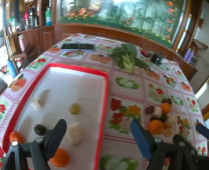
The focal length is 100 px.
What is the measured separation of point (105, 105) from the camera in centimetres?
20.3

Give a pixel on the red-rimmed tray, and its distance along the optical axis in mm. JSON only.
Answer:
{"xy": [105, 87], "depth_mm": 246}

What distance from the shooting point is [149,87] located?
1.060ft

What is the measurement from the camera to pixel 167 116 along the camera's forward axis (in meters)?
0.246

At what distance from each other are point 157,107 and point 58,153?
264 mm

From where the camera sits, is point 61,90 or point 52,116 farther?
point 61,90

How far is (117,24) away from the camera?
3.511 ft

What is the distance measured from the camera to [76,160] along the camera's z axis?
0.426ft

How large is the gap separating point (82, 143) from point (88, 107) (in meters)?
0.088

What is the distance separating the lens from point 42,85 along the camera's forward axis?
239 millimetres

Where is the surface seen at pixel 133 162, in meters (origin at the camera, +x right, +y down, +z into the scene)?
(0.065, 0.160, 0.145)

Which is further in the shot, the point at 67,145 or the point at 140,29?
the point at 140,29

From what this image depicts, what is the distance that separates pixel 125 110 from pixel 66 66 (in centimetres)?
22.1

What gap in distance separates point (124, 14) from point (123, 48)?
0.959 meters

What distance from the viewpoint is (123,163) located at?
0.463 feet

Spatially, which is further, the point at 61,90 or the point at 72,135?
the point at 61,90

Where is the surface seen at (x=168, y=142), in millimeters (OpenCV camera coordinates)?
(183, 152, 183)

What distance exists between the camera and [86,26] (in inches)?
41.22

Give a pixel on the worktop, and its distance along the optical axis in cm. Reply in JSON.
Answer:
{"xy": [130, 87], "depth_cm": 30.1}
